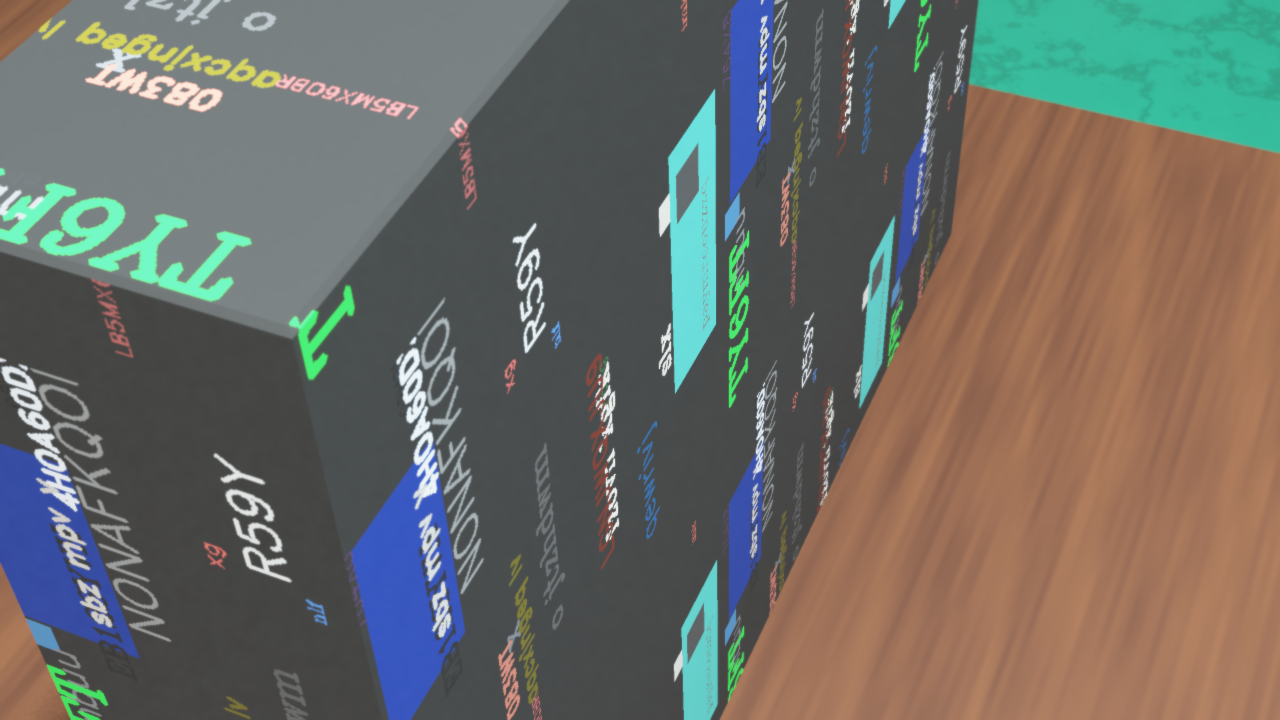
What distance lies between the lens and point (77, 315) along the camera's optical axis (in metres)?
0.181

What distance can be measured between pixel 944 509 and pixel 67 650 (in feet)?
0.793

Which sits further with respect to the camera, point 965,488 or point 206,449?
point 965,488

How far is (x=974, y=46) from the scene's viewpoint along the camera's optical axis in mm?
2180

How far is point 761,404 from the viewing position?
0.346m

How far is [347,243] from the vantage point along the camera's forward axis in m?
0.177

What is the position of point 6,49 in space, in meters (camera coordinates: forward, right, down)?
(0.579, -0.206, -0.101)

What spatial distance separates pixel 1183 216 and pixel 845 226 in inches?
6.66

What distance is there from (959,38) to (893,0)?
0.079 m

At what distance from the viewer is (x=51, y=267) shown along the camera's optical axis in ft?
0.581

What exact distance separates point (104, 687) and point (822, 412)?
199 millimetres

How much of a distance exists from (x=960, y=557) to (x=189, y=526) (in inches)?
9.89

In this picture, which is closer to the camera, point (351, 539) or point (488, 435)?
point (351, 539)

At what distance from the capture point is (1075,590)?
408 mm

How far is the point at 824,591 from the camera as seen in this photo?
410 mm

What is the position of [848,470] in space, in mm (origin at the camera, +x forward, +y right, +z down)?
(437, 51, 27)

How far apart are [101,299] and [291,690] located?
62mm

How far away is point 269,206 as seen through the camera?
18.1cm

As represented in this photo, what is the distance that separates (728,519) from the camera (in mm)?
345

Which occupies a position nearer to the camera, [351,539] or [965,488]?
[351,539]

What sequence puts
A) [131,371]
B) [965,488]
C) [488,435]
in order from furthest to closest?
[965,488], [488,435], [131,371]

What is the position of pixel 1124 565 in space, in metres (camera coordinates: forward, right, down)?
(0.413, 0.113, 0.048)

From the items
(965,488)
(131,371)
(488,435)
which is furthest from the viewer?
(965,488)
